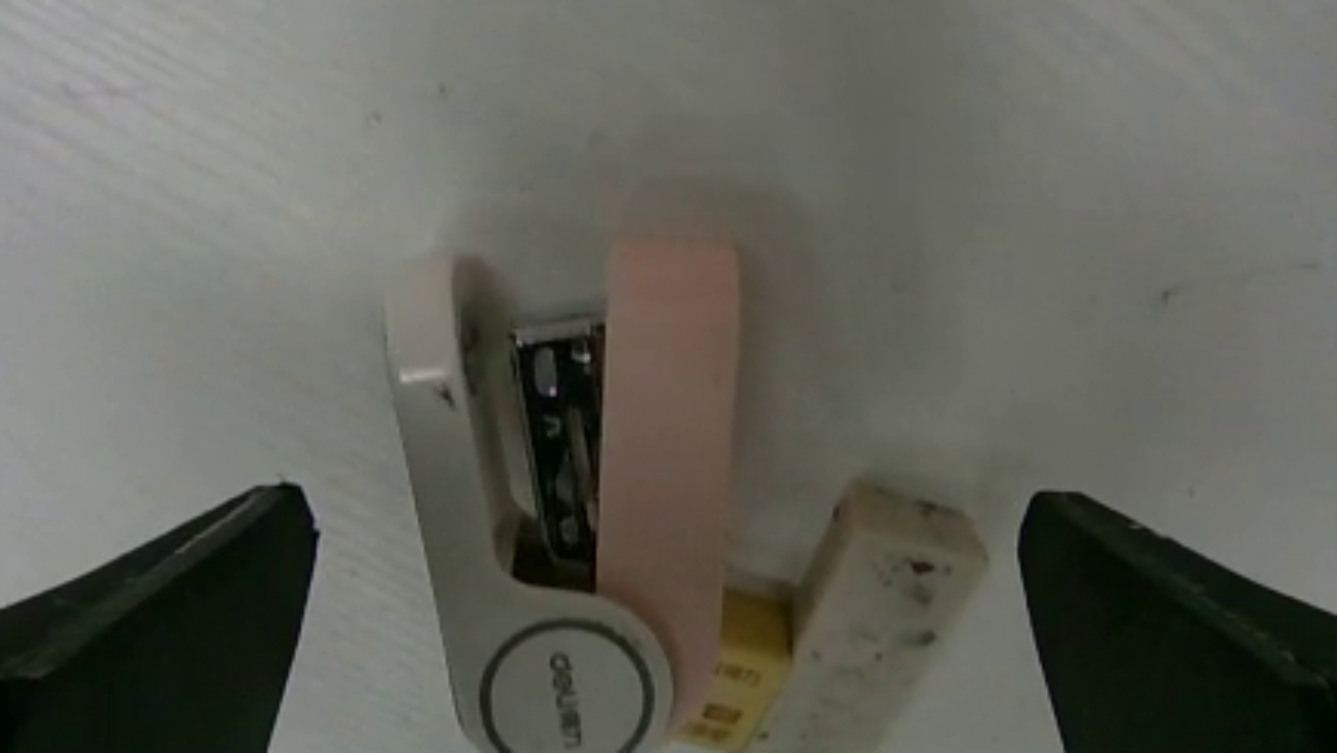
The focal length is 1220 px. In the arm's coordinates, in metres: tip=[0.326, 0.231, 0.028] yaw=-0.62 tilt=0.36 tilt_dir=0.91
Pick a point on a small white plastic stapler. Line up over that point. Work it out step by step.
Small white plastic stapler: at (450, 490)
Spot straight below the gripper: (659, 514)
Offset right in the picture ≈ -0.024 m
Offset up in the picture ≈ 0.009 m
Picture right, in the arm's axes = (cos(yaw), sin(yaw)) = (cos(-0.62), sin(-0.62)) = (0.814, -0.581)
Picture up, in the arm's axes = (-sin(yaw), cos(yaw)) = (0.581, 0.814)
Move = offset right × picture right + offset up × picture up = -0.024 × (0.814, -0.581) + 0.009 × (0.581, 0.814) = (-0.014, 0.021) m
Goal = tip + move = (0.326, 0.231) + (-0.014, 0.021) = (0.312, 0.252) m
Length of the move = √((-0.014)² + 0.021²) = 0.025 m
Already lined up (within 0.02 m)? 0.025 ≥ 0.02, so no
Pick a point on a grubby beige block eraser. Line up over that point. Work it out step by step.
Grubby beige block eraser: at (874, 628)
Spot straight below the gripper: (659, 514)
Offset right in the picture ≈ 0.031 m
Offset up in the picture ≈ -0.030 m
Picture right, in the arm's axes = (cos(yaw), sin(yaw)) = (cos(-0.62), sin(-0.62)) = (0.814, -0.581)
Picture up, in the arm's axes = (-sin(yaw), cos(yaw)) = (0.581, 0.814)
Move = offset right × picture right + offset up × picture up = 0.031 × (0.814, -0.581) + (-0.030) × (0.581, 0.814) = (0.008, -0.042) m
Goal = tip + move = (0.326, 0.231) + (0.008, -0.042) = (0.334, 0.189) m
Length of the move = √(0.008² + (-0.042)²) = 0.043 m
Already lined up (within 0.02 m)? 0.043 ≥ 0.02, so no
